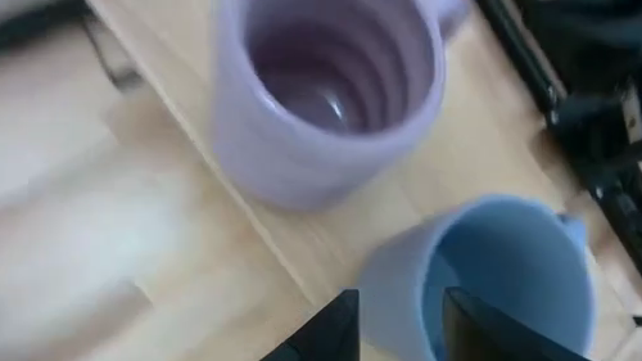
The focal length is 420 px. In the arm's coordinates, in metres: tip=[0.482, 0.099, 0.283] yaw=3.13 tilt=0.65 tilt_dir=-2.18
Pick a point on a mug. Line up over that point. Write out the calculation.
Mug: pixel (329, 84)
Going straight down, the gripper lands at: (249, 306)
Gap right in the picture ≈ 0.008 m
Gap up in the picture ≈ 0.111 m
Picture right, in the arm's axes = (cos(yaw), sin(yaw)) = (cos(3.13), sin(3.13)) = (-1.000, 0.012)
Picture up, in the arm's axes = (-sin(yaw), cos(yaw)) = (-0.012, -1.000)
Move = gap right × picture right + gap up × picture up = 0.008 × (-1.000, 0.012) + 0.111 × (-0.012, -1.000) = (-0.009, -0.111) m
Goal = tip + move = (0.482, 0.099) + (-0.009, -0.111) = (0.473, -0.012) m
Length of the move = √((-0.009)² + (-0.111)²) = 0.111 m
Lined up before moving (within 0.02 m)? 0.111 ≥ 0.02, so no
